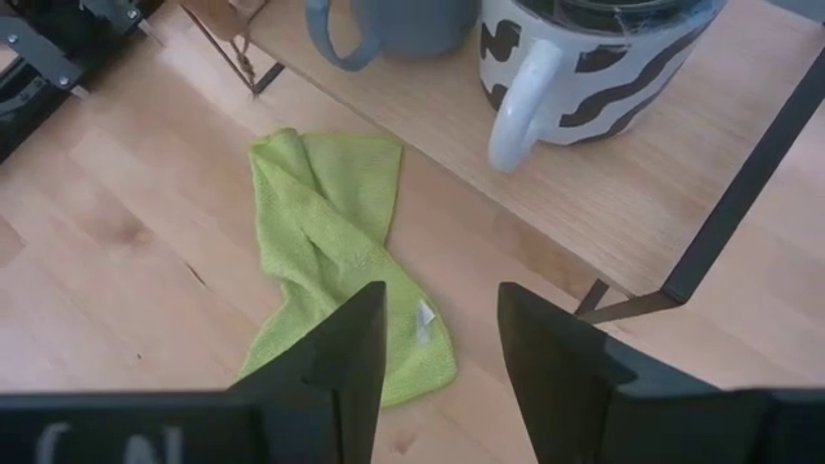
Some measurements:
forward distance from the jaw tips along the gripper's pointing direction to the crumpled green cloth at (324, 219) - 26.1 centimeters
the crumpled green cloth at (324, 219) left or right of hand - left
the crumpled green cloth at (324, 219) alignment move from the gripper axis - left 9.1 centimeters; down 6.6 centimeters
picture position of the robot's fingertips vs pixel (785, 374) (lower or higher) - higher
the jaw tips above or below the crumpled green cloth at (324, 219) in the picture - below
